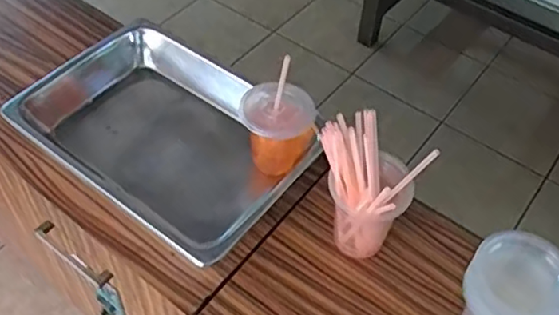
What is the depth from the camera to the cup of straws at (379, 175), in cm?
67.9
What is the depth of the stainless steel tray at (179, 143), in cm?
80.1
